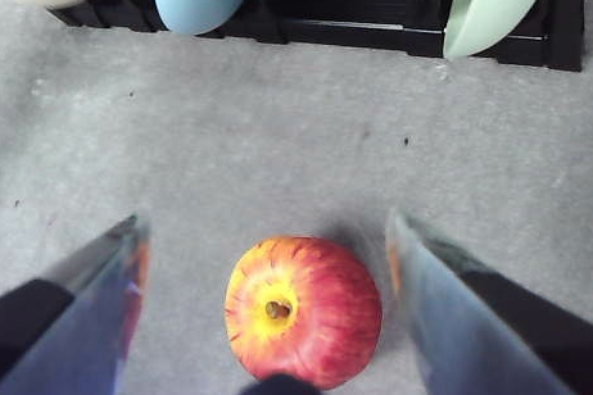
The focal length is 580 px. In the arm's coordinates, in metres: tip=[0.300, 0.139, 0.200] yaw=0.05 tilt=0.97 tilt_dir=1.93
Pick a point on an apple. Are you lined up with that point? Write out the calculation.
Apple: pixel (303, 302)
Spot straight below the gripper: (424, 349)
Error right in the image ≈ -0.038 m
Error up in the image ≈ 0.012 m
Image right, in the arm's axes = (cos(yaw), sin(yaw)) = (cos(0.05), sin(0.05)) = (0.999, 0.050)
Image up, in the arm's axes = (-sin(yaw), cos(yaw)) = (-0.050, 0.999)
Move = error right × image right + error up × image up = -0.038 × (0.999, 0.050) + 0.012 × (-0.050, 0.999) = (-0.039, 0.010) m
Goal = tip + move = (0.300, 0.139) + (-0.039, 0.010) = (0.261, 0.149) m
Length of the move = √((-0.039)² + 0.010²) = 0.040 m
Lined up (within 0.02 m)? 0.040 ≥ 0.02, so no
